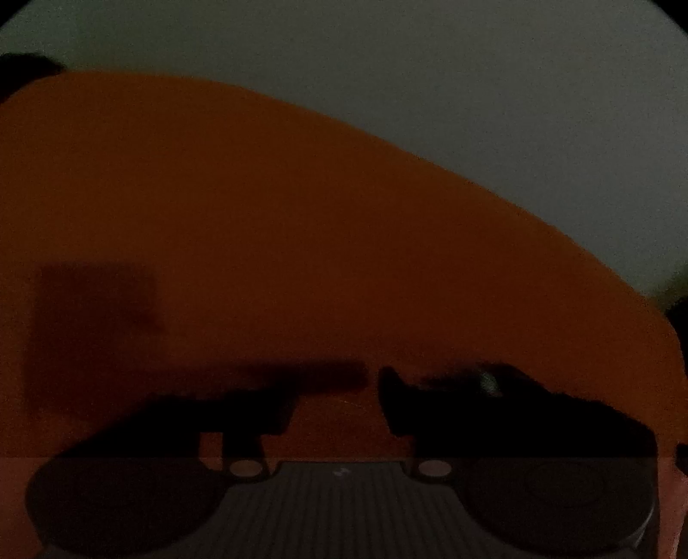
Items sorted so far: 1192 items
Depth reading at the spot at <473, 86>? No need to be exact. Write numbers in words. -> thirty-one centimetres
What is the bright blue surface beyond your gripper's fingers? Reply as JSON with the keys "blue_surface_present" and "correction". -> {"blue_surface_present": false, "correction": "The large surface beyond the fingers is dark orange, not bright blue."}
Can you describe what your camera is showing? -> In a dimly lit view, my dark gripper is at the bottom in front of a large orange surface with a rounded edge, with a plain grey area beyond it.
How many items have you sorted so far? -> 1192 items
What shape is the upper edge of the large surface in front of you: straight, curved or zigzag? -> A smooth curve
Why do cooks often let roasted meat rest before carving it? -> Resting helps the meat keep more of its juices when it is cut.
